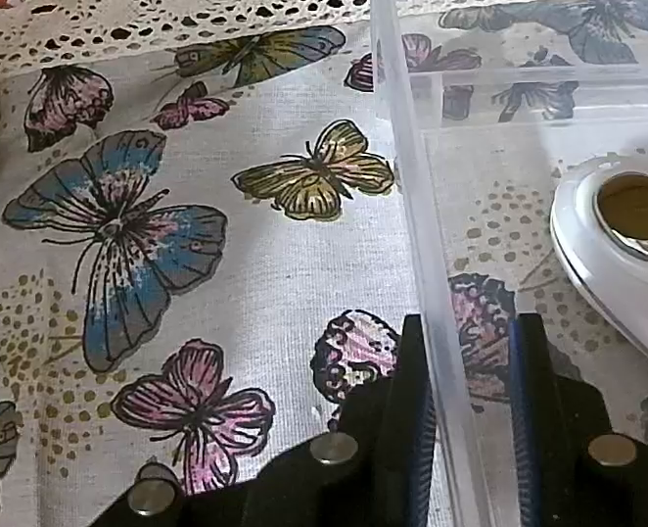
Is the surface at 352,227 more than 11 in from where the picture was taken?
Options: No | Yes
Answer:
No
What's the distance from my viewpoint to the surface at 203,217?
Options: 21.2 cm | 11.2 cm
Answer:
21.2 cm
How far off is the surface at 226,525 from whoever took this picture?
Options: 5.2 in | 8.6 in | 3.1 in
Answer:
3.1 in
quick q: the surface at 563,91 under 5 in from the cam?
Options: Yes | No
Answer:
No
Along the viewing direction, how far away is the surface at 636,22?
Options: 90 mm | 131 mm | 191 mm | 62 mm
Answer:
191 mm
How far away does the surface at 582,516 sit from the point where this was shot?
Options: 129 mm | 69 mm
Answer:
69 mm
